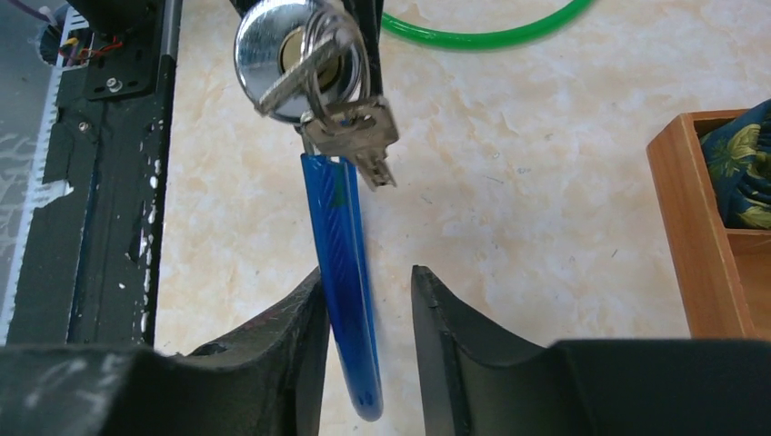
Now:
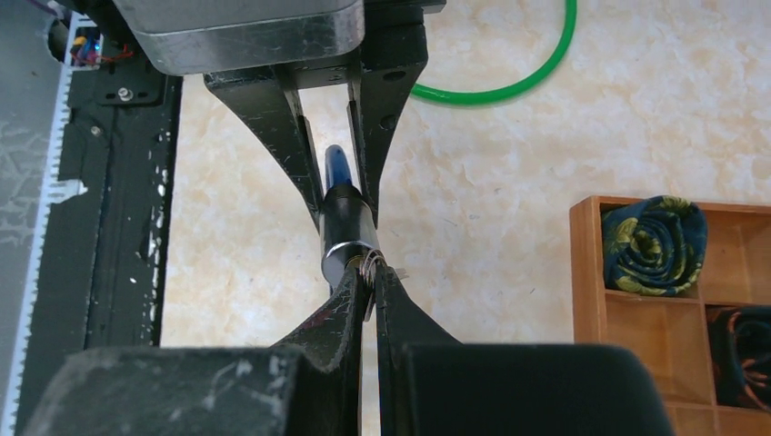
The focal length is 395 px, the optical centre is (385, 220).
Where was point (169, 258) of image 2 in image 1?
[162, 257]
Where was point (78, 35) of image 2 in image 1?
[70, 37]
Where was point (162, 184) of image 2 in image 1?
[154, 176]
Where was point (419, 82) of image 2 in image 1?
[435, 28]
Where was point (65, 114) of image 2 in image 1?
[53, 115]
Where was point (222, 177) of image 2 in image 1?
[220, 160]
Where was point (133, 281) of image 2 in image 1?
[122, 286]
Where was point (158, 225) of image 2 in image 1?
[150, 221]
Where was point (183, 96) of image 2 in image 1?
[176, 82]
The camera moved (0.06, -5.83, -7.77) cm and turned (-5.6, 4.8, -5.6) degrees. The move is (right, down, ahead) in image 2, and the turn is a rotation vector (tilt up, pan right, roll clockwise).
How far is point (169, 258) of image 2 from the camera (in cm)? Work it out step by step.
Match in image 1: (162, 257)
Lens distortion: small
Without the rotation = (162, 257) rotated by (5.6, -4.8, 5.6) degrees = (116, 195)
Shift in y = 195 − 258 = -63 px
Pixels from centre = 195 − 220 = -25 px
Depth = (focal length × move down − pixels from centre × move ahead) / shift = (395 × (-5.83) − (-25) × (-7.77)) / (-63) = (-2302.85 − 194.25) / (-63) = -2497.1 / (-63) = 39.6 cm
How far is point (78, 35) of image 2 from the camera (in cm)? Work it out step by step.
Match in image 1: (70, 37)
Lens distortion: small
Without the rotation = (70, 37) rotated by (5.6, -4.8, 5.6) degrees = (15, -65)
Shift in y = -65 − 35 = -100 px
Pixels from centre = -65 − 220 = -285 px
Depth = (focal length × move down − pixels from centre × move ahead) / shift = (395 × (-5.83) − (-285) × (-7.77)) / (-100) = (-2302.85 − 2214.45) / (-100) = -4517.3 / (-100) = 45.2 cm
